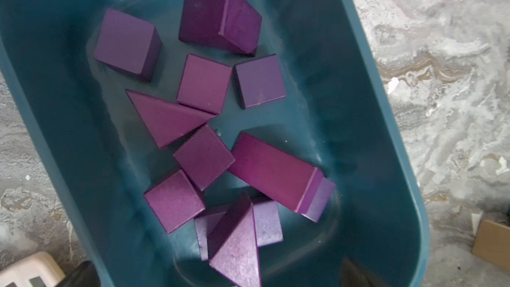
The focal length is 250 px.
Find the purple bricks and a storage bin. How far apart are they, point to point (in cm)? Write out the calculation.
Purple bricks: at (126, 49), depth ~ 14.4 cm
Storage bin: at (46, 58), depth ~ 13.4 cm
Offset across the image ~ 4.1 cm
Depth offset = 14.4 - 13.4 = 1.0 cm
Straight-line distance = sqrt(offset across the image**2 + depth offset**2) = sqrt(4.1**2 + 1.0**2) = 4.2 cm
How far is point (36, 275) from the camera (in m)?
0.140
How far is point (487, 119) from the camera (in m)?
0.199
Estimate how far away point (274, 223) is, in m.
0.170
